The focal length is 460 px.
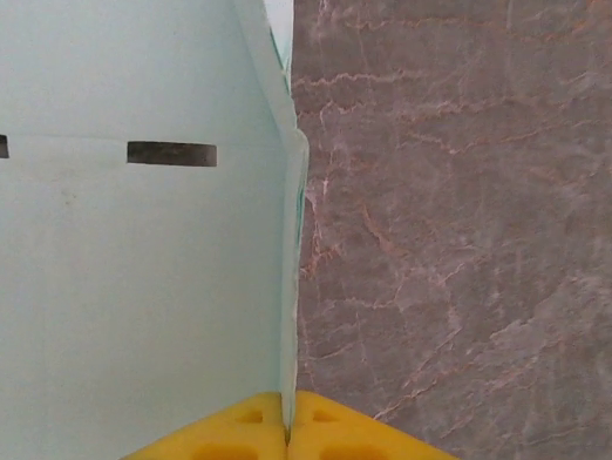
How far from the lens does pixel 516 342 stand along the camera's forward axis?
21.2 centimetres

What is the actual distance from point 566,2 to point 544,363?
0.17 metres

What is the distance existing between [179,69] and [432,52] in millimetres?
98

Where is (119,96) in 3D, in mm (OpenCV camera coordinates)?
(-48, -34, 115)

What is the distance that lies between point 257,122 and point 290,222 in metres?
0.03

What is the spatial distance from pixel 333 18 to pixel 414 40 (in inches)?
1.38

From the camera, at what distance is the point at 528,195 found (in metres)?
0.21

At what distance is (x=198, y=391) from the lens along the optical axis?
0.431 ft

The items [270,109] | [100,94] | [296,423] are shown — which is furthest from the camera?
[270,109]

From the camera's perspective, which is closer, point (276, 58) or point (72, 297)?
point (72, 297)

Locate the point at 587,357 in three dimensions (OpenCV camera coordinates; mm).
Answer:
(150, 68, 245)

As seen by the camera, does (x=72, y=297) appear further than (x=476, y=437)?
No

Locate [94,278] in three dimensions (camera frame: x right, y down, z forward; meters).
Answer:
(-0.055, 0.013, 0.116)

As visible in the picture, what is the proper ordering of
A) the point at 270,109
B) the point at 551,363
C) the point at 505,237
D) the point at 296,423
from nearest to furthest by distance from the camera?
the point at 296,423
the point at 270,109
the point at 505,237
the point at 551,363

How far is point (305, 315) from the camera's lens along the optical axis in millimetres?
153

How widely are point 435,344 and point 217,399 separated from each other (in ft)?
0.31

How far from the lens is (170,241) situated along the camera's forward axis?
0.407 ft

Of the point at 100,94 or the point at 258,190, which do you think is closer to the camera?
the point at 100,94

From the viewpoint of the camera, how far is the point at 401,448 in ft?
0.23

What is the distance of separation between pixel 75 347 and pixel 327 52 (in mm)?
116

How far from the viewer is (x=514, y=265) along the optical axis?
0.678 ft

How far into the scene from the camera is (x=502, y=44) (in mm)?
192

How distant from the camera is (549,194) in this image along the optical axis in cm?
21.6
